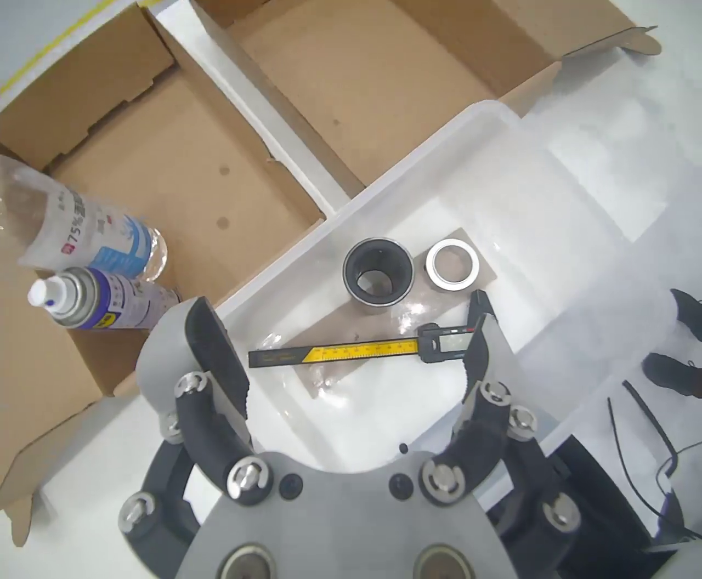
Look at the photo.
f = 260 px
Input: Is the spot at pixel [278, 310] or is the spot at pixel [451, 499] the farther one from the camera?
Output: the spot at pixel [278, 310]
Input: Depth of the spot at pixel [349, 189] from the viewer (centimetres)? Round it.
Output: approx. 24 centimeters
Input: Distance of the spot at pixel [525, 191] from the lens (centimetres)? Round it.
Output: approx. 20 centimeters
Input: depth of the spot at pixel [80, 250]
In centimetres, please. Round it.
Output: approx. 18 centimeters
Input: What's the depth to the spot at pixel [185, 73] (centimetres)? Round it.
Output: approx. 28 centimeters
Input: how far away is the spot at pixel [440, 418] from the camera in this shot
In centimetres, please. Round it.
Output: approx. 24 centimeters
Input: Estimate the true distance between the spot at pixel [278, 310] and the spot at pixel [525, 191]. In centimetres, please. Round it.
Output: approx. 24 centimeters
